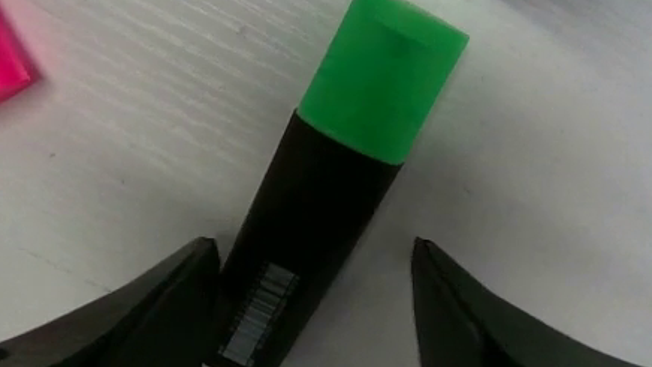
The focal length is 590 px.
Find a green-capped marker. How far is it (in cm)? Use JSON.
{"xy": [338, 164], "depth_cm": 13.0}
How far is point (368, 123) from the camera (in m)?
0.126
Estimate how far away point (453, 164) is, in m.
0.143
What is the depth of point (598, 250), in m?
0.148
